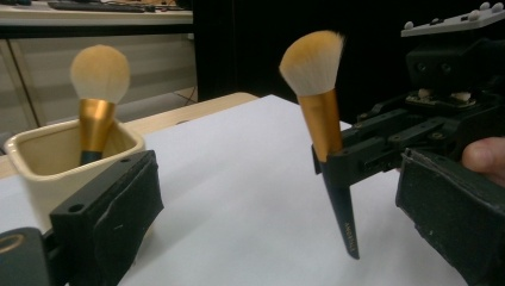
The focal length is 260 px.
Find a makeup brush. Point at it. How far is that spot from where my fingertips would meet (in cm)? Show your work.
Where the fingertips would meet: pixel (274, 160), depth ≈ 11.4 cm
Makeup brush: pixel (100, 68), depth ≈ 21.9 cm
Ahead = object depth - fingertip depth = 21.9 - 11.4 = 10.5 cm
Right of the fingertips ≈ -14.0 cm
Down from the fingertips ≈ -7.1 cm
Distance = sqrt(ahead^2 + right^2 + down^2) = sqrt(10.5^2 + (-14.0)^2 + (-7.1)^2) = 18.9 cm
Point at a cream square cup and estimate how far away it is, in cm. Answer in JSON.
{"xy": [43, 149], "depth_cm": 22.0}
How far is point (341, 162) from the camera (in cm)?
15.7
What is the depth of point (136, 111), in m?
1.791
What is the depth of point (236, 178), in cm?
36.2
